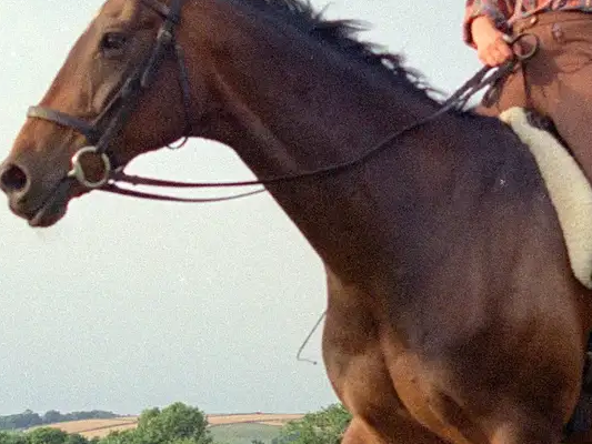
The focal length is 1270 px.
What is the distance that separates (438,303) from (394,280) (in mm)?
184

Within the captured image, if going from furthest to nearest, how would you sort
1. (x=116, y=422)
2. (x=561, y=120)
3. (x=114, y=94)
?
(x=116, y=422) → (x=561, y=120) → (x=114, y=94)

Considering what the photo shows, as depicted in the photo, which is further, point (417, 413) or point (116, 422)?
point (116, 422)

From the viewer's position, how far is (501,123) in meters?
5.32

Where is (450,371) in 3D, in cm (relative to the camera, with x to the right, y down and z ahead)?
(56, 54, 456)

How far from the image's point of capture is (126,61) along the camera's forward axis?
4438mm

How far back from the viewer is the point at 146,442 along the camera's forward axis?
7220cm

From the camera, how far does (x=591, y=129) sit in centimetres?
512

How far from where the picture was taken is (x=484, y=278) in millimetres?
4697

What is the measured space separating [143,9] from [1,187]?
859 millimetres

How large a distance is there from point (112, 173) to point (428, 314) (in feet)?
4.11

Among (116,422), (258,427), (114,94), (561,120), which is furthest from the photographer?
(116,422)

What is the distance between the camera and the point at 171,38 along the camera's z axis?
179 inches

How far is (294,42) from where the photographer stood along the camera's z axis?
4875 mm

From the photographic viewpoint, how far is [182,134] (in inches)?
181

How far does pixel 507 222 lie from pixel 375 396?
833mm

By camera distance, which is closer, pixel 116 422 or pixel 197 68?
pixel 197 68

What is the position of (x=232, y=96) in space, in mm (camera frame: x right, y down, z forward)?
(-234, -465, 4696)

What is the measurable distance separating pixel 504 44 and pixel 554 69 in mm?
244

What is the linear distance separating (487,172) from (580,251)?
48 centimetres

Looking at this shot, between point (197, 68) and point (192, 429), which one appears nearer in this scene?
point (197, 68)

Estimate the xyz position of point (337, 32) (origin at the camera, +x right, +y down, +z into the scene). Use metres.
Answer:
(0.16, -0.76, 5.12)

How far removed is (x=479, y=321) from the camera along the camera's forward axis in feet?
15.1
